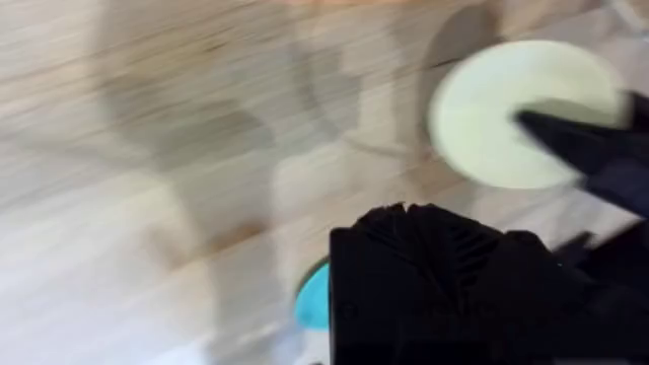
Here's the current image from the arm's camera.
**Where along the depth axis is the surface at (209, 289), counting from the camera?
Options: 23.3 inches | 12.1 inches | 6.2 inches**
12.1 inches

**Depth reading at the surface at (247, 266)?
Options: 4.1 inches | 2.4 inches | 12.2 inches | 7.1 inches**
12.2 inches

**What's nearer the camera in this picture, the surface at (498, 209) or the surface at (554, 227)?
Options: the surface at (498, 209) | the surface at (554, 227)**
the surface at (498, 209)

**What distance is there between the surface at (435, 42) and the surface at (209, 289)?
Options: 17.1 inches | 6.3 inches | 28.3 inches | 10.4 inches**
10.4 inches

